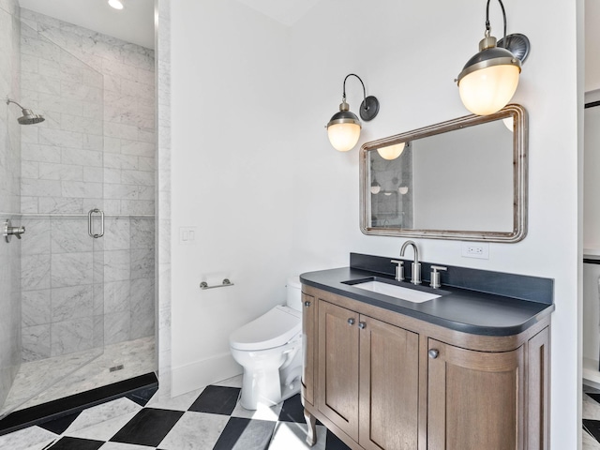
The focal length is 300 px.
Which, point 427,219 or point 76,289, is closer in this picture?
point 427,219

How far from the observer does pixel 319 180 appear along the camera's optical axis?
2.32 meters

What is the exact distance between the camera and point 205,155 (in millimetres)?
2139

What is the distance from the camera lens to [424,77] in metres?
1.61

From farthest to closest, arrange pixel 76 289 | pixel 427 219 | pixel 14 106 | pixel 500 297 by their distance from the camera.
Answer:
pixel 76 289, pixel 14 106, pixel 427 219, pixel 500 297

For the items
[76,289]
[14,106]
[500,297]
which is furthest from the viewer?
[76,289]

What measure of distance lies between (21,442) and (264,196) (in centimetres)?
200

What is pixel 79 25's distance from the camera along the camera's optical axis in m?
2.48

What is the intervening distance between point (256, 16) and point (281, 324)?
236cm

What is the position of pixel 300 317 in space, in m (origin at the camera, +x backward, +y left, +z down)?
(-2.07, 0.00, 0.64)

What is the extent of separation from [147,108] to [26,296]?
1825 mm

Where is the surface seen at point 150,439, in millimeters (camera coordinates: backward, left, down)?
(-1609, 801, 1148)

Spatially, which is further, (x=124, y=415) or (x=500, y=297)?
(x=124, y=415)

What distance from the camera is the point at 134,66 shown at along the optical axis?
2.76 m

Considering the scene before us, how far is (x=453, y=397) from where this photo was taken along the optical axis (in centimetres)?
99

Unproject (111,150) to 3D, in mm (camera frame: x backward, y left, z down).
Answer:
(-2645, 1664, -656)

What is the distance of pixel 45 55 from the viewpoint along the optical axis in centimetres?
212

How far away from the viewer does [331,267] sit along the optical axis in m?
2.22

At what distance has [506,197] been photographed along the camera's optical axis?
51.9 inches

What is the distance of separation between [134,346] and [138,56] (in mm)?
2623

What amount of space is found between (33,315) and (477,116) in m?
3.11

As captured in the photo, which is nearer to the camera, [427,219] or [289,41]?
[427,219]

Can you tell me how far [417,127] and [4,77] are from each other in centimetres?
246
